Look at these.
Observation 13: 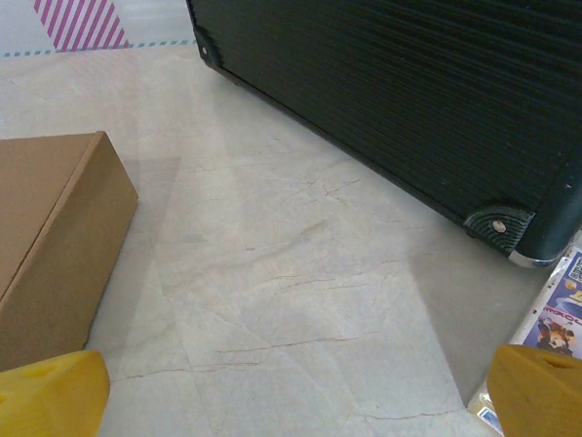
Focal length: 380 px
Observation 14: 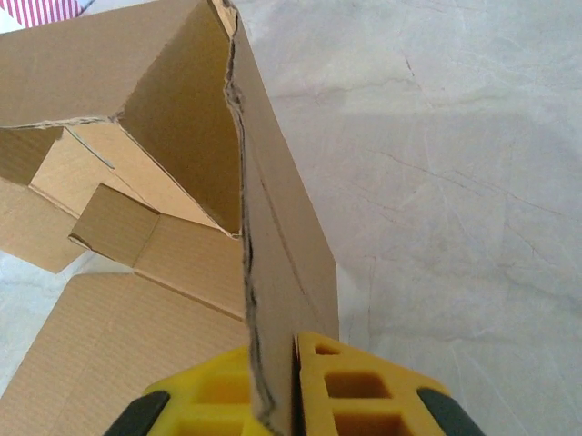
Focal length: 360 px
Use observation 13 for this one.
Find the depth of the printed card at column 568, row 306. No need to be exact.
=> The photo places the printed card at column 568, row 306 at a depth of 155 mm.
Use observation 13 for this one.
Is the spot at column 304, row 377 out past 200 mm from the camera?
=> Nope.
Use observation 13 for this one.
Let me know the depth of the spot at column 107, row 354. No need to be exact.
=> Measured from the camera, the spot at column 107, row 354 is 176 mm away.
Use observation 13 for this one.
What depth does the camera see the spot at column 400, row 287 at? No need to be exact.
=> Measured from the camera, the spot at column 400, row 287 is 186 mm away.
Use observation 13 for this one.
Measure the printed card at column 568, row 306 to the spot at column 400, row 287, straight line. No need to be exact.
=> The straight-line distance between the printed card at column 568, row 306 and the spot at column 400, row 287 is 68 mm.
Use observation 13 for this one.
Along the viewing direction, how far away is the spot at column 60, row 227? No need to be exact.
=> The spot at column 60, row 227 appears at a camera distance of 167 mm.
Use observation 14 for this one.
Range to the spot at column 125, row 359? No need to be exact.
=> The spot at column 125, row 359 sits 232 mm from the camera.
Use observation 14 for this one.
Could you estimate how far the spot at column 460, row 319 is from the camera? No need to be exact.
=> The photo places the spot at column 460, row 319 at a depth of 170 mm.
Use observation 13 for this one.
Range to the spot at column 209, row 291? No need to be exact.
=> The spot at column 209, row 291 lies at roughly 194 mm from the camera.
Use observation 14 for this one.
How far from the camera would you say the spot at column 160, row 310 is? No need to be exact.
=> The spot at column 160, row 310 is at a depth of 238 mm.
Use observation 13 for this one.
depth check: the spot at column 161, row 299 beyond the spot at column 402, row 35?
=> Yep.
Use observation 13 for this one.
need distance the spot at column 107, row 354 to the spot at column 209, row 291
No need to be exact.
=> A string stretched from the spot at column 107, row 354 to the spot at column 209, row 291 would measure 55 mm.
